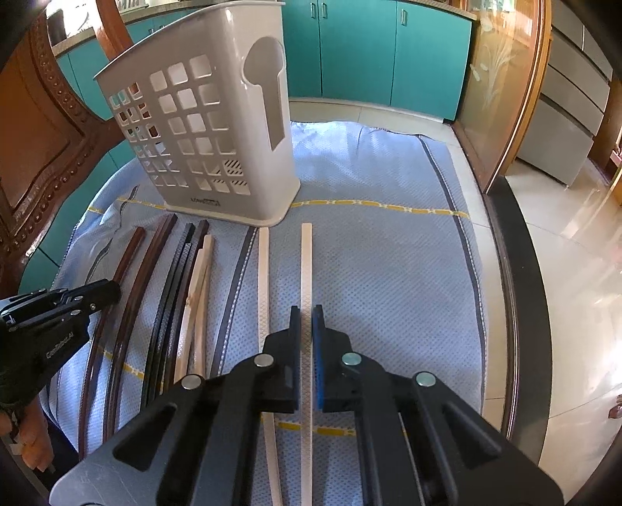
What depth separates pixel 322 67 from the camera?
41.52 inches

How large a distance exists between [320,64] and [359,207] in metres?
1.336

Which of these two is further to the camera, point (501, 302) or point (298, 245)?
point (501, 302)

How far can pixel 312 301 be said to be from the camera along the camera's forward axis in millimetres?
140

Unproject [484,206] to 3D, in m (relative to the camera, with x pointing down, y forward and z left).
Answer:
(-0.183, 0.743, -0.696)

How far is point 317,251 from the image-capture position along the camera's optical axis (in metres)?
0.160

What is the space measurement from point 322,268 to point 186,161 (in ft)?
0.395

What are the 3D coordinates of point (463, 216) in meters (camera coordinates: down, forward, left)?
(-0.030, 0.162, -0.125)

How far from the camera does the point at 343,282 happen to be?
145mm

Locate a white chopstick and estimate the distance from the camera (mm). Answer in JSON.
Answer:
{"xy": [306, 265], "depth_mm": 155}

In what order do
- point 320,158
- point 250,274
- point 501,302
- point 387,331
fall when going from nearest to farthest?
point 387,331, point 250,274, point 320,158, point 501,302

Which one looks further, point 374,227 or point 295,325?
point 374,227

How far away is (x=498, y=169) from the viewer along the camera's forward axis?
66.0 centimetres

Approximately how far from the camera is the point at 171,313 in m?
0.142

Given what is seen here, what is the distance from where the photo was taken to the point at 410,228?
16.1cm

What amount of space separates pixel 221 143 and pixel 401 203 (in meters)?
0.137

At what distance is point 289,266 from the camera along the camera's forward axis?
0.157 m

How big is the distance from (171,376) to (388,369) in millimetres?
129
